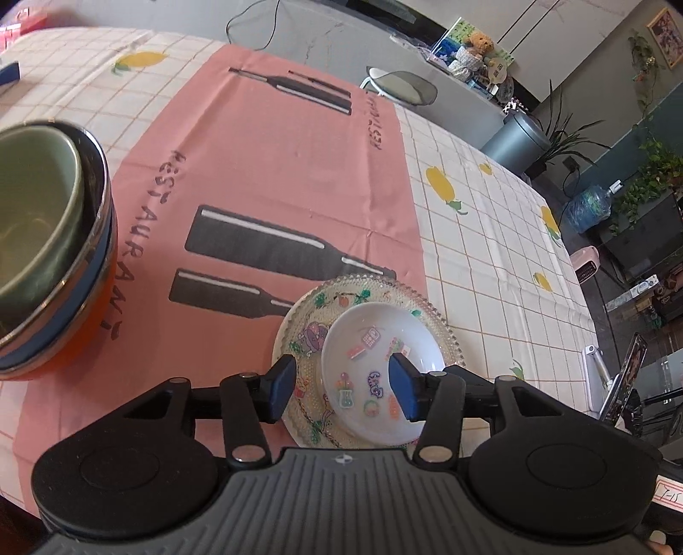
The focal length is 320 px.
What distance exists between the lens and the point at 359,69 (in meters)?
1.161

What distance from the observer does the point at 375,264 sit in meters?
0.268

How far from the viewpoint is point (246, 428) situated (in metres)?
0.069

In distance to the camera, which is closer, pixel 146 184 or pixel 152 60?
pixel 146 184

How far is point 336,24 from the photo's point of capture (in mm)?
975

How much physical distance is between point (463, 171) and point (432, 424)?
1.482 ft

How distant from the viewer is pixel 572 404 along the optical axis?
12.47 inches

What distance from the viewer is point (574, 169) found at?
1742 mm

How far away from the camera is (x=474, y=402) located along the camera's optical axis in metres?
0.091

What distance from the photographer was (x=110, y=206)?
0.110 metres

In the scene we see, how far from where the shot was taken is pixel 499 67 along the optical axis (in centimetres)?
119.3

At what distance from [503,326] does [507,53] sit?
1.638 metres

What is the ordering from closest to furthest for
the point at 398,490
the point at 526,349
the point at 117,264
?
1. the point at 398,490
2. the point at 117,264
3. the point at 526,349

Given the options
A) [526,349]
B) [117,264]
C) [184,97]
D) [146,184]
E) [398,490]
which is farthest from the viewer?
[526,349]

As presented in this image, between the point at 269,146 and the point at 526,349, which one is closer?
the point at 269,146

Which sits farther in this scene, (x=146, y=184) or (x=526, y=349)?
(x=526, y=349)

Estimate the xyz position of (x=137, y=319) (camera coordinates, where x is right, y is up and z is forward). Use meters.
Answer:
(-0.123, -0.020, 0.162)

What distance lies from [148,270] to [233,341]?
0.073 meters

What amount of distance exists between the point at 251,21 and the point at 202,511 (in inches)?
58.50

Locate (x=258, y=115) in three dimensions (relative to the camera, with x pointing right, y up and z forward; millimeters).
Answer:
(-89, 178, 293)

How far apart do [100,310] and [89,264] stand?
36 mm

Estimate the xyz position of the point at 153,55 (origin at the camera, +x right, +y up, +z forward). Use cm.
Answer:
(-24.3, 29.5, 27.4)

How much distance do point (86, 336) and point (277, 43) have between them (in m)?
1.410
